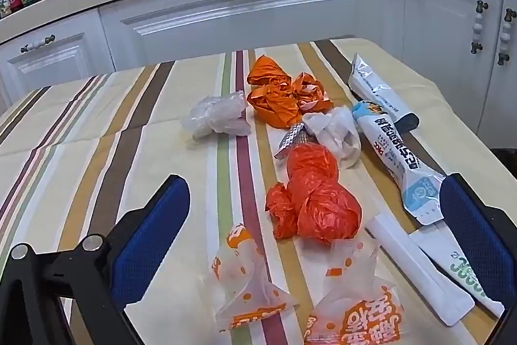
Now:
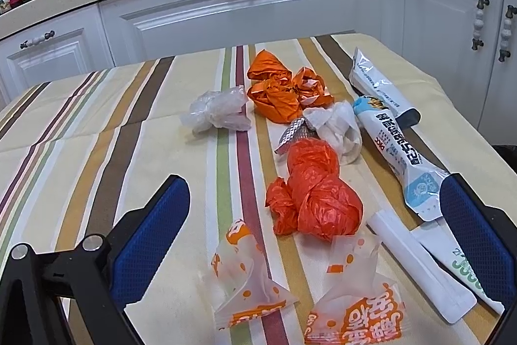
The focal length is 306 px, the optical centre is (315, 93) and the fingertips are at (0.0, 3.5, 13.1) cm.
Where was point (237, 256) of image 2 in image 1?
[238, 260]
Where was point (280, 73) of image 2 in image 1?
[279, 79]
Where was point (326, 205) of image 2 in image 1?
[325, 209]
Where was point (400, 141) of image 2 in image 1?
[398, 145]
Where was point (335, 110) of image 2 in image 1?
[334, 116]
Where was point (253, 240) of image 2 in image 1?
[253, 244]
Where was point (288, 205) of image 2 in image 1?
[287, 210]
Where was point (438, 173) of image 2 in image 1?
[437, 178]
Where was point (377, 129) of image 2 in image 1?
[376, 134]
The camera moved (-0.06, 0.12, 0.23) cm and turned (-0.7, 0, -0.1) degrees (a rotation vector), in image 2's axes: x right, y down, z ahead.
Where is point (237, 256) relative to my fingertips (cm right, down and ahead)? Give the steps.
Match in image 1: (238, 260)
Lens distortion: too large to triangulate
Estimated depth ≈ 14.4 cm
Right of the camera ≈ -4.2 cm
Down from the camera ≈ 8.8 cm
From the fingertips = (right, down, depth) - fingertips = (-4.2, 8.8, 14.4) - (0.0, 3.5, 13.1) = (-4.2, 5.3, 1.3) cm
Would closing now pinch that exact spot? no
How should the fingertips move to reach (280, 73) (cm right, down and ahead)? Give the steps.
Match in image 1: (279, 79)
Lens distortion: small
Without the rotation = (279, 79) rotated by (0.7, 0, 0.1) degrees = (279, 75)
Shift in y = 75 - 73 = 2 px, too small to triangulate
Estimated depth ≈ 35.2 cm
Right of the camera = (x - centre x) × depth / focal length = (280 - 315) × 35.2 / 306 = -4.0 cm
Down from the camera = (y - centre y) × depth / focal length = (73 - 93) × 35.2 / 306 = -2.3 cm
From the fingertips = (right, down, depth) - fingertips = (-4.0, -2.3, 35.2) - (0.0, 3.5, 13.1) = (-4.0, -5.8, 22.1) cm
Would closing now pinch that exact spot? no
